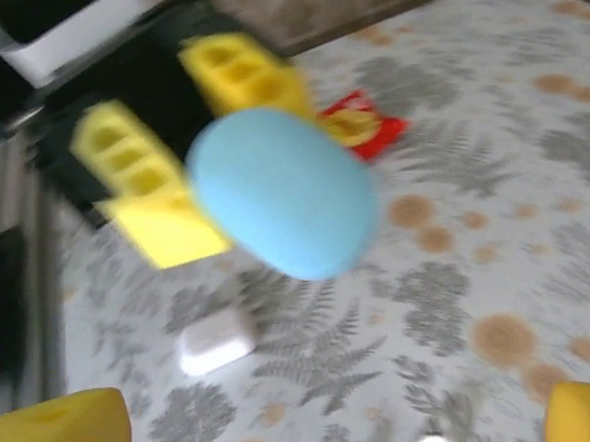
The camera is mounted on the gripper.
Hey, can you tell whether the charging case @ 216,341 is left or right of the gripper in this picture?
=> left
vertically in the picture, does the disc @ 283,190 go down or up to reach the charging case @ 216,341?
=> down
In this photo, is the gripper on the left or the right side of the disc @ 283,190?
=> right
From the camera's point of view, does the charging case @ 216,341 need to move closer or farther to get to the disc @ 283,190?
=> closer
